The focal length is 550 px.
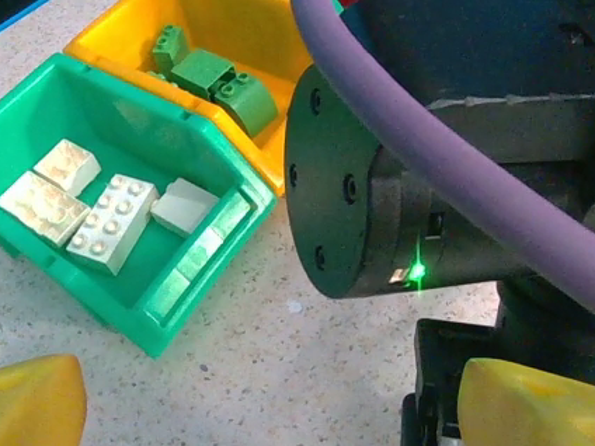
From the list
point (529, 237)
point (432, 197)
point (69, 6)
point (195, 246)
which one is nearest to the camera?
point (529, 237)

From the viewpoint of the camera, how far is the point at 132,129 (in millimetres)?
364

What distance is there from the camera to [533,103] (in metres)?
0.10

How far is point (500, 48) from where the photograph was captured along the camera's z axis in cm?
10.7

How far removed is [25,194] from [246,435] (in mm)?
218

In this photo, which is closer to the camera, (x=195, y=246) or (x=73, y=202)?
(x=195, y=246)

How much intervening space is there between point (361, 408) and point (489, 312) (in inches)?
3.61

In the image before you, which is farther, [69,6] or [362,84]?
[69,6]

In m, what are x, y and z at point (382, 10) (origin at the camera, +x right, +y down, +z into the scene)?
(0.017, -0.043, 0.108)

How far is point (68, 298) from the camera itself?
1.142ft

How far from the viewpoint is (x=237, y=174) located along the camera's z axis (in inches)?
12.71

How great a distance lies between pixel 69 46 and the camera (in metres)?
0.36

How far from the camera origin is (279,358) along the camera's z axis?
317 mm

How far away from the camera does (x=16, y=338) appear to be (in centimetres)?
33.5

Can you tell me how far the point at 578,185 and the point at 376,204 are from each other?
0.05 metres

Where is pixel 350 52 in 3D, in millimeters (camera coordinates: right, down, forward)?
(8, -25, 80)

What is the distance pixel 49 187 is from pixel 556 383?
0.35 meters

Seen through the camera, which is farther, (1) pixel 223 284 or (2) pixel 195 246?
(1) pixel 223 284

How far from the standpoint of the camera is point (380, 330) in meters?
0.32

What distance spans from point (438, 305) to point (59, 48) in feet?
1.33

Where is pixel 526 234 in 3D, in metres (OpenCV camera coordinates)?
(0.027, 0.001, 0.065)

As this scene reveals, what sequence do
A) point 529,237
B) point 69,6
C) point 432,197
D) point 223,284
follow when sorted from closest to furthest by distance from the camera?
point 529,237 < point 432,197 < point 223,284 < point 69,6

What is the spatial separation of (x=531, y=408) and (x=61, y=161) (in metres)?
0.37
